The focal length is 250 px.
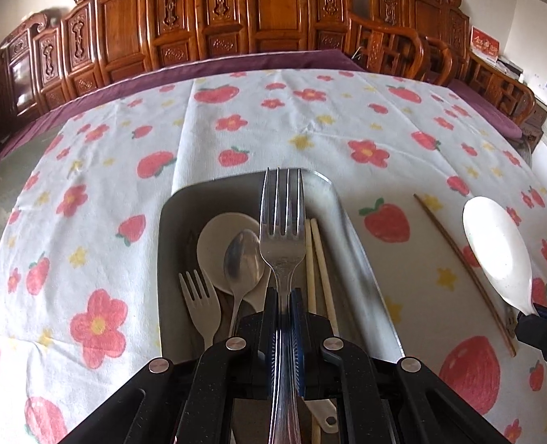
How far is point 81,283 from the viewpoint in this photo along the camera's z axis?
0.179 metres

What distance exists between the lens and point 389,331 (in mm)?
114

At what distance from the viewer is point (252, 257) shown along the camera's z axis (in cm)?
17.0

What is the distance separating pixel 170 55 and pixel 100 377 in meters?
1.171

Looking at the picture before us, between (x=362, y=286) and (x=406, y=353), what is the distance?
7.1 centimetres

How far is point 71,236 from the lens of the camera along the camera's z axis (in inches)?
8.30

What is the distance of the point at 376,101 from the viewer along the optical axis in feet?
1.254

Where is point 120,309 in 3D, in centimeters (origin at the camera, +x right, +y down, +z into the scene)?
(-12.7, 7.0, 16.8)

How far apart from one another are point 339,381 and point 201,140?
30.2 centimetres

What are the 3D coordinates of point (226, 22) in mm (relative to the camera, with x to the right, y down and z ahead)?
(-213, -855, 801)

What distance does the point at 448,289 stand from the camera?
6.92 inches

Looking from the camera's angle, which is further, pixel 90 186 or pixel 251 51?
pixel 251 51

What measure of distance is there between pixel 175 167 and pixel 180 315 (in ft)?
0.592

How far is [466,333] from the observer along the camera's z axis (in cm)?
14.9

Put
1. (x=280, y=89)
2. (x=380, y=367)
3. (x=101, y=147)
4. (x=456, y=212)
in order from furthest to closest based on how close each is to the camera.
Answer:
(x=280, y=89) > (x=101, y=147) > (x=456, y=212) > (x=380, y=367)

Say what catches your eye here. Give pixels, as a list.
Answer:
- grey metal tray [360, 278]

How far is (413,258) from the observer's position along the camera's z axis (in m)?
0.196

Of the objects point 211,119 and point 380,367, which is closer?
point 380,367
